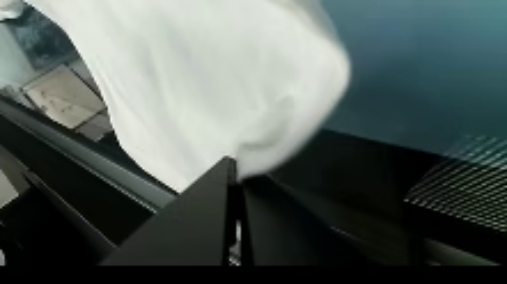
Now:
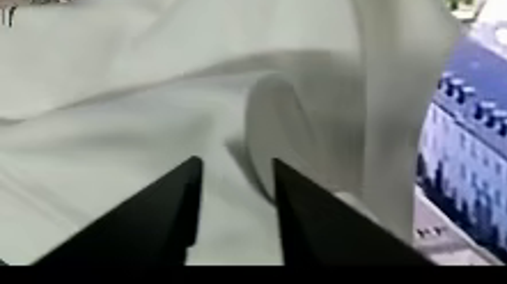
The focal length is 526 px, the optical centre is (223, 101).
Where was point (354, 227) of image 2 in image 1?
on the gripper
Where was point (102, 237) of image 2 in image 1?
on the gripper
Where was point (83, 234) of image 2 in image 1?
on the gripper
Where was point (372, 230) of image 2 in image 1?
on the gripper
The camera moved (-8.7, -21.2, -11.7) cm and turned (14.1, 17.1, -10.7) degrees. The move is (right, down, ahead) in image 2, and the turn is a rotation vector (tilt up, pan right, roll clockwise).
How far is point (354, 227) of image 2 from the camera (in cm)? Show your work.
Same point in image 1: it moves with the camera, so can't triangulate
Depth ≈ 15.7 cm
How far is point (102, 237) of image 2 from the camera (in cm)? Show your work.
Same point in image 1: it moves with the camera, so can't triangulate
Depth ≈ 14.6 cm
